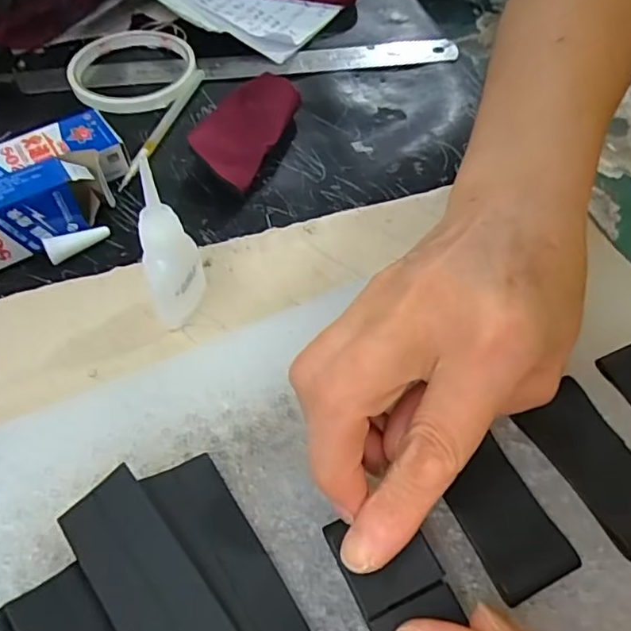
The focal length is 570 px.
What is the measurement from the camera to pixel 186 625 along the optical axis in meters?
0.162

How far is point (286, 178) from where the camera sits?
350 mm

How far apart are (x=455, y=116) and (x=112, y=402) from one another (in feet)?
0.937

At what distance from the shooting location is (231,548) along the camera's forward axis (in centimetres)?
17.8

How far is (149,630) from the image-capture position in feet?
0.530

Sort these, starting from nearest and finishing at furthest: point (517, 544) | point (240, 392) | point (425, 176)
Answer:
point (517, 544) → point (240, 392) → point (425, 176)

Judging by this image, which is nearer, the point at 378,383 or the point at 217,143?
the point at 378,383

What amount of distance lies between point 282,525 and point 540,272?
0.115m

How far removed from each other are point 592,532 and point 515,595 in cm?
3.6

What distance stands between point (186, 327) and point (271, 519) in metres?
0.102

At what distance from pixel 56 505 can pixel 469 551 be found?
5.36 inches

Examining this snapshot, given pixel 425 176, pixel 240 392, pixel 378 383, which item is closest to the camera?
pixel 378 383

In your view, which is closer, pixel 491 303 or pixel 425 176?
pixel 491 303

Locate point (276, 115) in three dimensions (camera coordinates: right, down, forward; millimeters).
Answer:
(-25, -127, 363)

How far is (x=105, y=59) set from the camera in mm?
423

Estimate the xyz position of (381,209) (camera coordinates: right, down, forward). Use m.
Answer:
(0.035, -0.056, 0.299)

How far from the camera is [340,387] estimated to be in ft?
0.512

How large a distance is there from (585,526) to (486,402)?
2.54 inches

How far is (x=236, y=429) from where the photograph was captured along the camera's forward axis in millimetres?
206

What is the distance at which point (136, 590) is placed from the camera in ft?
0.549

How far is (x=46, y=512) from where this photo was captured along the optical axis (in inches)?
7.44

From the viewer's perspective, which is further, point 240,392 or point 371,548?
point 240,392

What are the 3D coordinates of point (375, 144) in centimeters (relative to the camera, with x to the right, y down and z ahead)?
(3.8, -10.8, 36.3)
